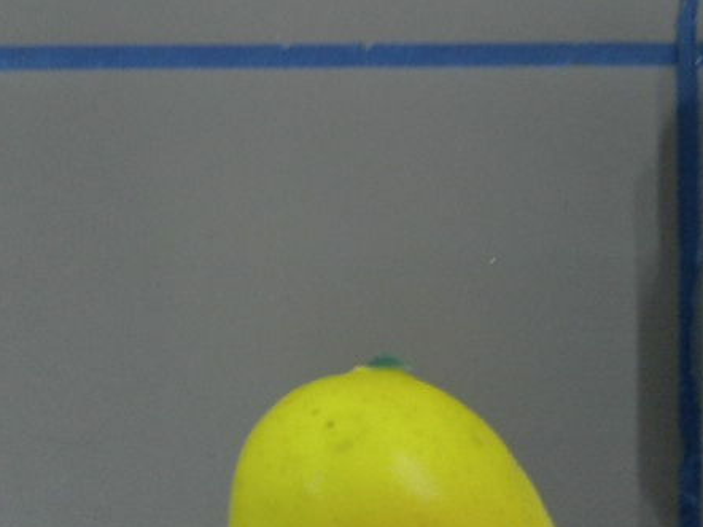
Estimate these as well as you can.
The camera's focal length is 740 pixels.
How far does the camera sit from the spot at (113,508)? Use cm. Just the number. 30.8
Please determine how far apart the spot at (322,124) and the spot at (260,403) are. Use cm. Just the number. 11.8
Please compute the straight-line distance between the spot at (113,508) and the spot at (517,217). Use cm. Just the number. 20.5
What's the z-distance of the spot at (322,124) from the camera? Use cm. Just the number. 30.3
